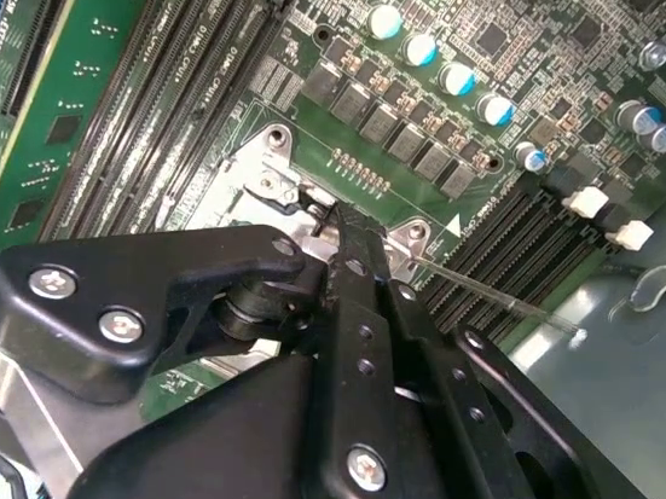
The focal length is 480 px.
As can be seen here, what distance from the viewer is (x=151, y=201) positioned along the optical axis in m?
0.155

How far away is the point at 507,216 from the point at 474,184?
0.052 ft

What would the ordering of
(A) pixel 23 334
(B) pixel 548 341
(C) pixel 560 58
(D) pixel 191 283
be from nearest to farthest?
(A) pixel 23 334 → (D) pixel 191 283 → (C) pixel 560 58 → (B) pixel 548 341

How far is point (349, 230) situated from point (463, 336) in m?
0.046

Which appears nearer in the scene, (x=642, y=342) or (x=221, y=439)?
(x=221, y=439)

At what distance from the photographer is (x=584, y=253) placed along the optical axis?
0.544 feet

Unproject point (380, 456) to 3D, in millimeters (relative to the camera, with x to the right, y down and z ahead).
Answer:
(6, 28, 65)

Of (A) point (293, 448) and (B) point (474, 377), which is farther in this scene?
(B) point (474, 377)

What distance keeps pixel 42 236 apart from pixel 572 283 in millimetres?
185

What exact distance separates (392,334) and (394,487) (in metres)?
0.050

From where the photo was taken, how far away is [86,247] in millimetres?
77

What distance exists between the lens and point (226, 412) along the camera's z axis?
6.7 centimetres

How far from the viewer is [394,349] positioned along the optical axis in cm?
10.7

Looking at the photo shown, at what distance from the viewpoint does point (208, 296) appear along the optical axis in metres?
0.094

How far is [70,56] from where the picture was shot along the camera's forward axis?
0.373 ft

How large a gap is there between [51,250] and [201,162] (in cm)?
8.3

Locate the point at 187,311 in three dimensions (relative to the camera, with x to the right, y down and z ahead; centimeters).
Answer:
(-2.8, 1.2, 9.1)

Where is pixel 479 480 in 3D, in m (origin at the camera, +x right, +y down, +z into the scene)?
(0.021, 0.034, 0.069)

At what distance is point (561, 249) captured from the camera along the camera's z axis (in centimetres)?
16.7

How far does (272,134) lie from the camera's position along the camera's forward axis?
0.488 ft

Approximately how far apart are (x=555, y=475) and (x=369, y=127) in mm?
99

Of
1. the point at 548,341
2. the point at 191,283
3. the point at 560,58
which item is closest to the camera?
the point at 191,283
